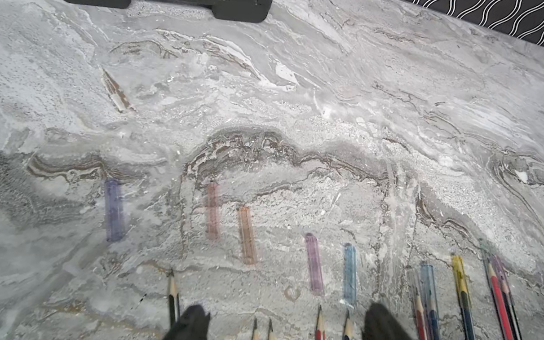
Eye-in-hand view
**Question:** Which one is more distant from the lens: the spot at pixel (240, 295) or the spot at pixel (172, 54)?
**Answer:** spot at pixel (172, 54)

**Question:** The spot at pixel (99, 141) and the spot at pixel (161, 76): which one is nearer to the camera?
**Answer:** spot at pixel (99, 141)

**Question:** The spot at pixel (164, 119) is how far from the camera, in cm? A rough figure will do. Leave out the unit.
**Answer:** 29

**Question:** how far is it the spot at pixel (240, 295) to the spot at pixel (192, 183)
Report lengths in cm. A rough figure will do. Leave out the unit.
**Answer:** 10

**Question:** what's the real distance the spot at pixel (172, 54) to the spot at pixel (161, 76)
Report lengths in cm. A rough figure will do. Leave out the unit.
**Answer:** 3

